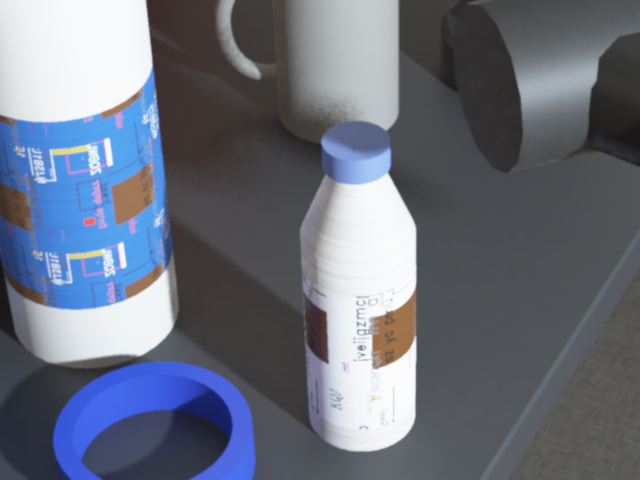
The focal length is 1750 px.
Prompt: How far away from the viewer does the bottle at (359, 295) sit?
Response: 30.9 inches

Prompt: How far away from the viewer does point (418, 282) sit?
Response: 37.2 inches

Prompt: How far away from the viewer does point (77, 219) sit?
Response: 33.1 inches

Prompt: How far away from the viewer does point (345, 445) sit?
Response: 33.4 inches

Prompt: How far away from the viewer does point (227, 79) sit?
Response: 43.5 inches

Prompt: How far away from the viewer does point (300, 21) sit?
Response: 39.3 inches

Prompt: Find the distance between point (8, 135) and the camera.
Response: 32.1 inches

